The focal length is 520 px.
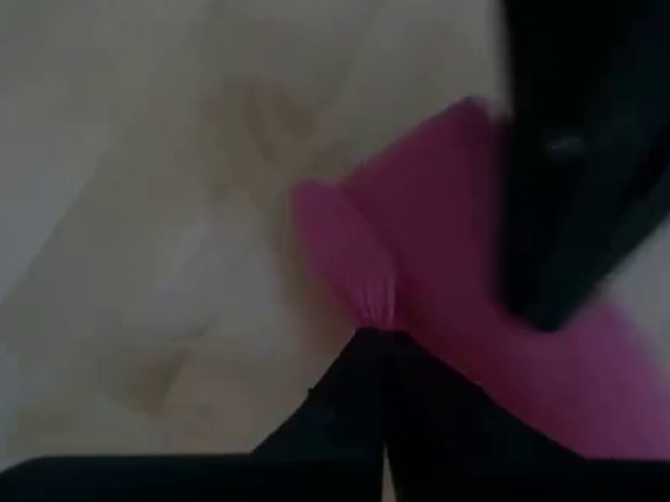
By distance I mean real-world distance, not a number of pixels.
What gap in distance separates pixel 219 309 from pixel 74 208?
0.146ft

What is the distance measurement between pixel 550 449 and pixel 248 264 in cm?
9.4

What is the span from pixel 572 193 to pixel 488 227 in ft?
0.072

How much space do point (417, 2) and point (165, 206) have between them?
0.347ft

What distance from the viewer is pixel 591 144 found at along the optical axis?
0.090 metres

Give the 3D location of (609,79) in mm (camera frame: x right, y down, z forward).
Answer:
(44, -27, 84)

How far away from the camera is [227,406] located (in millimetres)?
129

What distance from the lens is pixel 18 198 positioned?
0.128 m

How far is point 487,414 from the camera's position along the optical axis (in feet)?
0.224

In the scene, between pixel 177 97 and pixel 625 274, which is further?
pixel 625 274

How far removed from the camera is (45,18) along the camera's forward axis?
0.459ft

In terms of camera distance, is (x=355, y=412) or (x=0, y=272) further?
(x=0, y=272)

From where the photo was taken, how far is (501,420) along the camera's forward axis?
0.067m

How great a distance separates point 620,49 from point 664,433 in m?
0.082

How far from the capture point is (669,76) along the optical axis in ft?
0.272

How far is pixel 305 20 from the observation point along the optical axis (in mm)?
160

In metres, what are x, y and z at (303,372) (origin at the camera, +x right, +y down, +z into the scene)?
(-0.008, 0.032, 0.136)

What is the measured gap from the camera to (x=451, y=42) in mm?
171

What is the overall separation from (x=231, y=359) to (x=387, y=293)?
4.4 centimetres

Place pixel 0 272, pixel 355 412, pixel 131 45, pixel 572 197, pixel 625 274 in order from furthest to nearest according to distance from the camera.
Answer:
pixel 625 274
pixel 131 45
pixel 0 272
pixel 572 197
pixel 355 412

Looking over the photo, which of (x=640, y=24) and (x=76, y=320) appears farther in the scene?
(x=76, y=320)

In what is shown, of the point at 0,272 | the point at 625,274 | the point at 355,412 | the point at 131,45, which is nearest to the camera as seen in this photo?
the point at 355,412

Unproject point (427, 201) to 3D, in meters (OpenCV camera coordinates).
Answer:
(0.021, -0.011, 0.119)
